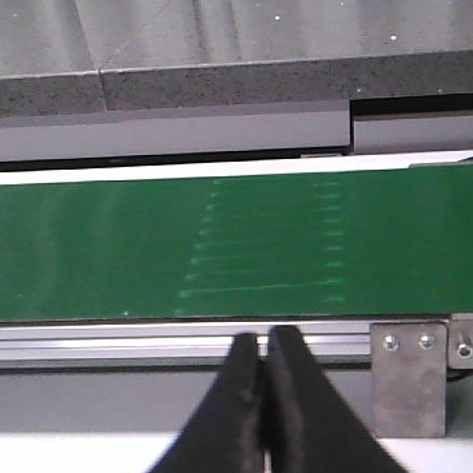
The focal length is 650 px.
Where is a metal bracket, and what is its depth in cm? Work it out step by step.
Pixel: (408, 349)
Endpoints: (373, 378), (445, 378)
Size in pixels = 445 − 373 = 72 px
True size ≈ 3.2 cm
Distance from the camera = focal length × true size / size in pixels = 650 × 3.2 / 72 = 28.9 cm
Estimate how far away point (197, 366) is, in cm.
36.6
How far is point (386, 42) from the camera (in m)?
0.575
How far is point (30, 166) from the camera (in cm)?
64.4
